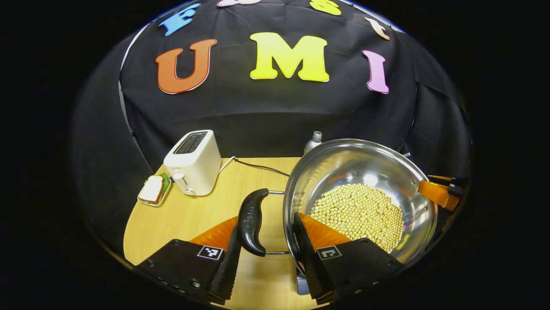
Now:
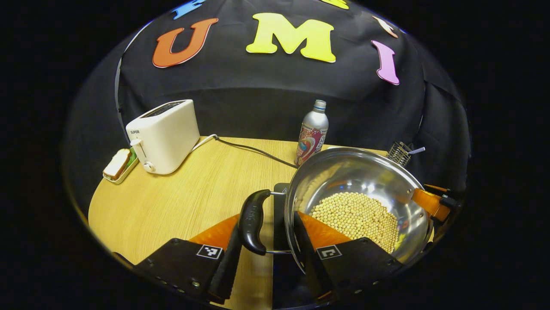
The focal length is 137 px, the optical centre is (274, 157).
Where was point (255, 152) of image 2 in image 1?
[270, 170]
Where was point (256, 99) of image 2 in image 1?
[263, 122]
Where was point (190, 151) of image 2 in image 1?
[218, 173]
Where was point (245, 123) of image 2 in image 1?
[257, 143]
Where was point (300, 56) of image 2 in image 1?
[298, 79]
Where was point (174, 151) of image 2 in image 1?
[208, 177]
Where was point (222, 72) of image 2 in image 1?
[231, 100]
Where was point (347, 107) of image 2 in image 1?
[341, 120]
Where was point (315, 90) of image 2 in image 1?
[313, 110]
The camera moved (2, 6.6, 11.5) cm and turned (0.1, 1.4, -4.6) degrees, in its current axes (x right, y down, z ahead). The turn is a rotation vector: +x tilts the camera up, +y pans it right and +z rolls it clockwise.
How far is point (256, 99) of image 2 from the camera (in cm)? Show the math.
Match in image 1: (263, 122)
Lens distortion: too large to triangulate
Estimated depth ≈ 45.9 cm
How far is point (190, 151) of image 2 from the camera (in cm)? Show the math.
Match in image 1: (218, 173)
Lens distortion: too large to triangulate
Estimated depth ≈ 33.9 cm
